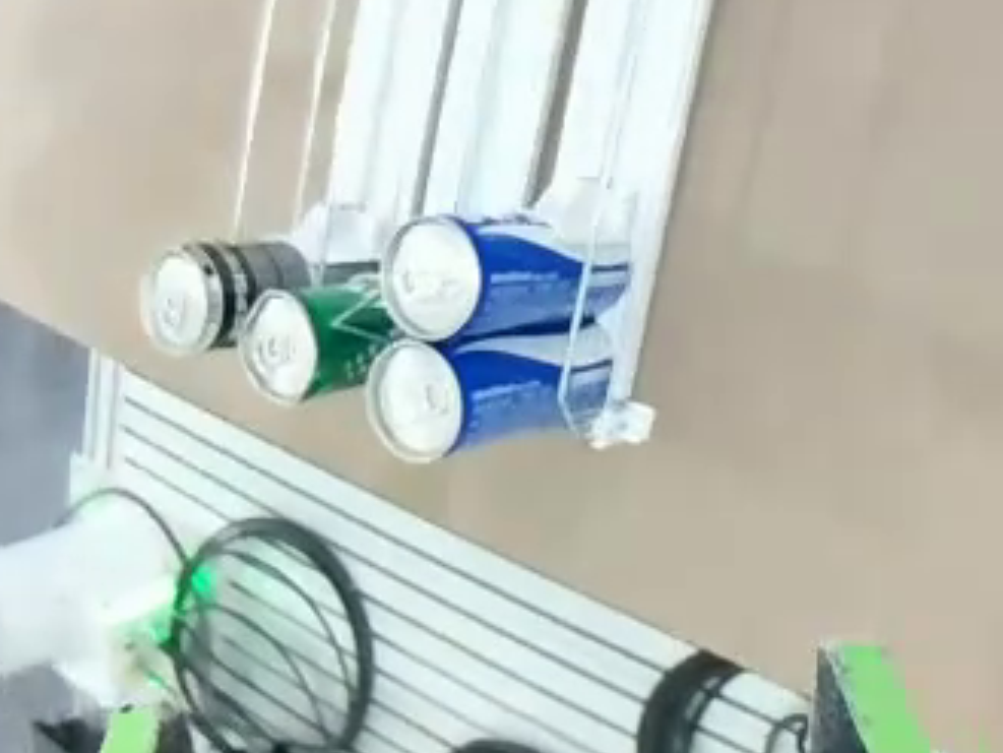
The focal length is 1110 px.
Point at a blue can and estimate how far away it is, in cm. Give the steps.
Position in the image: (461, 278)
Edge pixels: (504, 218), (508, 331)
Span in the image = √((508 - 504)² + (331 - 218)²) = 113 px
Physical span ≈ 4.8 cm
Depth = focal length · physical span / span in the image = 1110 · 4.8 / 113 = 47.2 cm
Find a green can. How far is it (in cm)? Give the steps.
Position in the image: (315, 342)
Edge pixels: (304, 291), (332, 391)
Span in the image = √((332 - 304)² + (391 - 291)²) = 104 px
Physical span ≈ 4.7 cm
Depth = focal length · physical span / span in the image = 1110 · 4.7 / 104 = 50.2 cm
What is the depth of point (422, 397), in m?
0.460
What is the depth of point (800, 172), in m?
0.510
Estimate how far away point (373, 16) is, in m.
0.610
